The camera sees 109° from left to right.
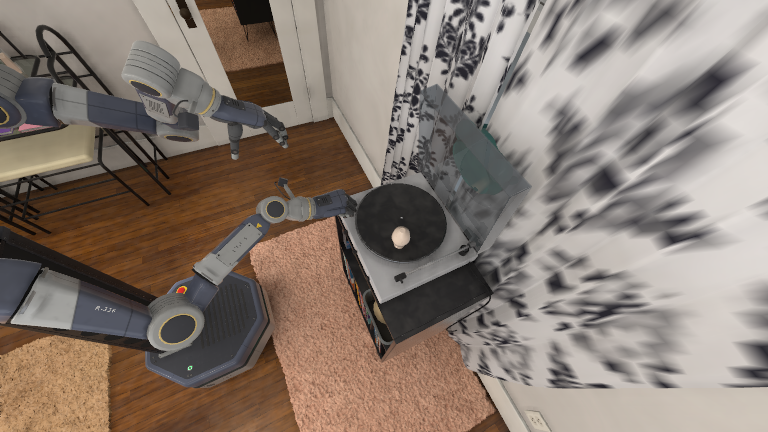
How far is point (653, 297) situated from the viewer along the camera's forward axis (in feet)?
1.605

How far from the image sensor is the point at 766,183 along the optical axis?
1.053ft

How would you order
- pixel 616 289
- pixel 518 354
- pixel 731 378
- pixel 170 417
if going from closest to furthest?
pixel 731 378 < pixel 616 289 < pixel 518 354 < pixel 170 417

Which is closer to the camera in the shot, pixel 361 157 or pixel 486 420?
pixel 486 420

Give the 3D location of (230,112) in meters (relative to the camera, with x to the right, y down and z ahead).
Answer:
(-0.310, -0.209, 0.557)

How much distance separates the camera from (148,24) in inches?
57.66

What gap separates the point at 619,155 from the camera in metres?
0.464

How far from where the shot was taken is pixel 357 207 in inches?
35.30

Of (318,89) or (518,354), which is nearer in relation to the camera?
(518,354)

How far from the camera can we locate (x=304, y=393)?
1356 millimetres

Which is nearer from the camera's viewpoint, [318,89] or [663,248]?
[663,248]

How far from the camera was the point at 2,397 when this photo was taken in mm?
1272

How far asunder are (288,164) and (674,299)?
2147 mm

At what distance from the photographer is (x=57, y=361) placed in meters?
1.358

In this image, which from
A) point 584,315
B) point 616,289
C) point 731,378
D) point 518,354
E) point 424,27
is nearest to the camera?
point 731,378

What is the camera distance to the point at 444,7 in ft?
2.361

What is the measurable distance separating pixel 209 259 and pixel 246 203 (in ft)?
4.853

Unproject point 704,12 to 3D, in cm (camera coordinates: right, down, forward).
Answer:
(36.6, -23.2, 31.5)

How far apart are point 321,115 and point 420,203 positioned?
1810mm

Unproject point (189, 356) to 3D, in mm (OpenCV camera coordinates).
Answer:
(-846, 611, 1200)

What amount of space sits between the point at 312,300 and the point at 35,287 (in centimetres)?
125.1

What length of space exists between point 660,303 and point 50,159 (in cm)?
245.3

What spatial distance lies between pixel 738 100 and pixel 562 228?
318 millimetres
